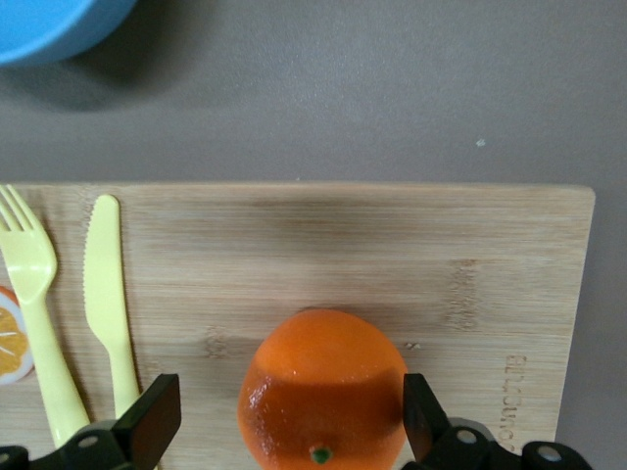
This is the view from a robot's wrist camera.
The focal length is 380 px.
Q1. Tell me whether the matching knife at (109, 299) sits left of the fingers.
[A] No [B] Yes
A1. B

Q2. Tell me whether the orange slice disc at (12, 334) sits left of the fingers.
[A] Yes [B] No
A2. A

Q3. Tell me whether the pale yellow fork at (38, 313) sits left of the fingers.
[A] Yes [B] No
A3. A

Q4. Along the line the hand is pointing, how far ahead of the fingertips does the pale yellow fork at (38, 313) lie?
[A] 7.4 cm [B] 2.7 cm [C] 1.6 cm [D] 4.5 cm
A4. B

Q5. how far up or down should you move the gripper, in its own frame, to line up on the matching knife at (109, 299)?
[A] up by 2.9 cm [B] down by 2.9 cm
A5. A

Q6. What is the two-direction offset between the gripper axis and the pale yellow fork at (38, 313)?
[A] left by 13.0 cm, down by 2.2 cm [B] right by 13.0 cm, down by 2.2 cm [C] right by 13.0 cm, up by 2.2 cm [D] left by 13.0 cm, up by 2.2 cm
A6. D

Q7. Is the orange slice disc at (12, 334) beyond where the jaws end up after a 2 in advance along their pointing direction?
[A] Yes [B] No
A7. B

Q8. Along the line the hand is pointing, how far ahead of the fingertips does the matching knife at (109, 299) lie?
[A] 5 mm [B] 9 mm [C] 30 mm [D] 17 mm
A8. C

